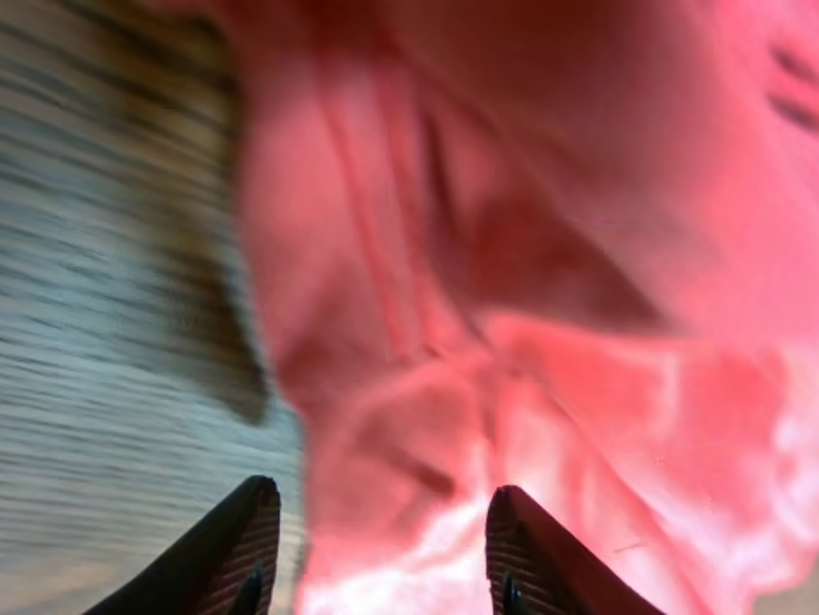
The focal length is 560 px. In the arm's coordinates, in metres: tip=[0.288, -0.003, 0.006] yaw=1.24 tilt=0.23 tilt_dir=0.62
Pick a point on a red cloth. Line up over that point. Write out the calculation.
Red cloth: pixel (587, 193)
Where the gripper would land: (365, 429)
Offset right in the picture ≈ 0.038 m
Offset up in the picture ≈ 0.046 m
Picture right, in the arm's axes = (cos(yaw), sin(yaw)) = (cos(1.24), sin(1.24)) = (0.325, 0.946)
Picture up, in the arm's axes = (-sin(yaw), cos(yaw)) = (-0.946, 0.325)
Move = offset right * picture right + offset up * picture up = 0.038 * (0.325, 0.946) + 0.046 * (-0.946, 0.325) = (-0.031, 0.051) m
Target = tip + move = (0.288, -0.003) + (-0.031, 0.051) = (0.257, 0.048) m
Length of the move = sqrt((-0.031)^2 + 0.051^2) = 0.060 m
Lined up before moving (within 0.02 m)? 0.060 >= 0.02, so no
